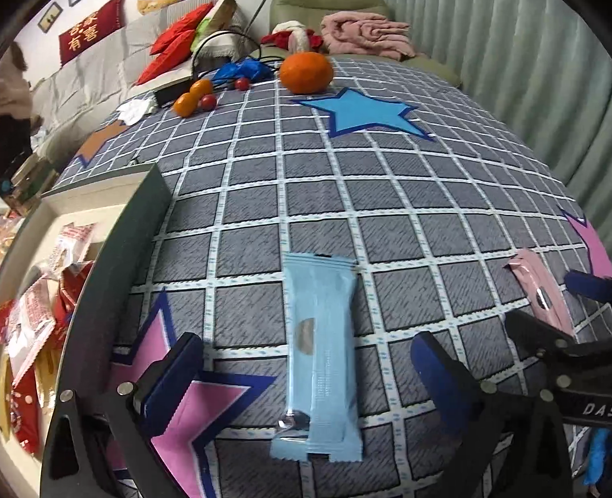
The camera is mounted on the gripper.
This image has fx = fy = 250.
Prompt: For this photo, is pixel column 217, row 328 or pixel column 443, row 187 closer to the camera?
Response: pixel column 217, row 328

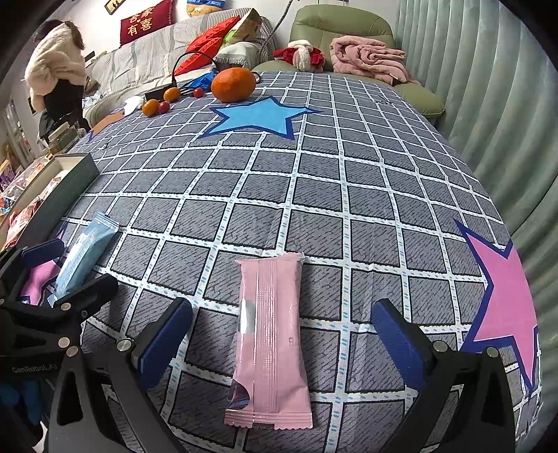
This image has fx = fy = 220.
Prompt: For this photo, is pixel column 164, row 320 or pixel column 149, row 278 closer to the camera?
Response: pixel column 164, row 320

